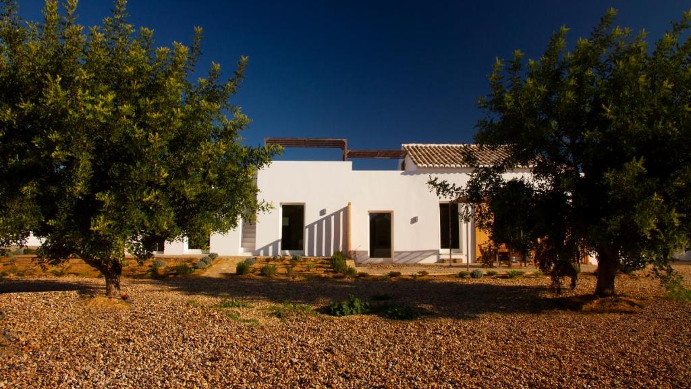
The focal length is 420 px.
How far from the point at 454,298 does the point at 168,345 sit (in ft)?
20.5

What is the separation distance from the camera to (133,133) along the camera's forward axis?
20.6 ft

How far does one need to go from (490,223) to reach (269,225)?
32.1 ft

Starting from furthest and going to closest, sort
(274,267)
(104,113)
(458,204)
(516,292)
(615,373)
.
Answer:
(458,204) > (274,267) > (516,292) > (104,113) > (615,373)

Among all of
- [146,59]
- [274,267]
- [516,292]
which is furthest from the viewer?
[274,267]

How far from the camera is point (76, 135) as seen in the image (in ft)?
19.6

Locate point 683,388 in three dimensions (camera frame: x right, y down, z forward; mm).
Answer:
(3596, 2065, 4449)

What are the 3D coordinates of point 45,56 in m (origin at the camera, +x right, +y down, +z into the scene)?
(-4.75, -2.19, 6.62)

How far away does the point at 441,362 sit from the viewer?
5.08m

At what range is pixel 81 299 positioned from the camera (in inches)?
301

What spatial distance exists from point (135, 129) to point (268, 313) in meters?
3.88

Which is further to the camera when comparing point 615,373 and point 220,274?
point 220,274

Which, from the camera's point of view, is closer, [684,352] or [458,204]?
[684,352]

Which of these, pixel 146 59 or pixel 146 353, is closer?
pixel 146 353

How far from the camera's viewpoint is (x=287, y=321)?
7.02 metres

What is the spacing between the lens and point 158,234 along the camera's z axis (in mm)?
6973

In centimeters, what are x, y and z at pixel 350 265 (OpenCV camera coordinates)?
(17, 236, 1383)

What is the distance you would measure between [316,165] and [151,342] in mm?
11724

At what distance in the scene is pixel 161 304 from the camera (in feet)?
26.0

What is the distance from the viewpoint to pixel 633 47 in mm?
7723

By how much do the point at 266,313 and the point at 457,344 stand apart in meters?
3.49

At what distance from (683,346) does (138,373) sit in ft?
23.6

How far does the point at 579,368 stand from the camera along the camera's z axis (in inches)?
194
